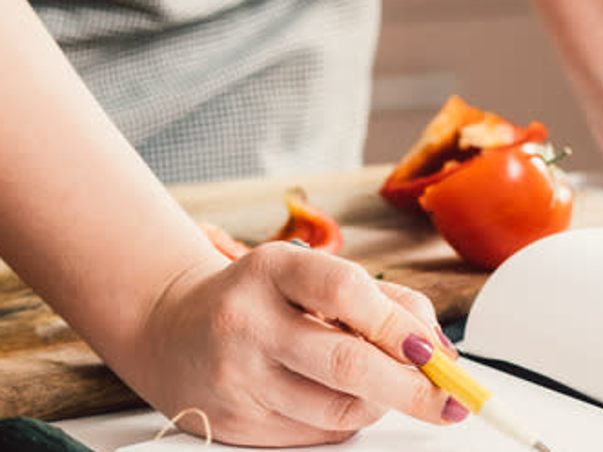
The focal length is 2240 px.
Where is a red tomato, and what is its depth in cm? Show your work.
Location: (500, 205)
Opposite edges: (432, 223), (569, 186)
Apparent size = √((569 − 432)² + (223 − 186)²) = 142 px
True size ≈ 7.2 cm
Depth = focal length × true size ÷ apparent size = 2240 × 7.2 ÷ 142 = 113.6 cm
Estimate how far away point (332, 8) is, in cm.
140.7
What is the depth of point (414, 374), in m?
0.83
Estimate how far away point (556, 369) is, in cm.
92.2
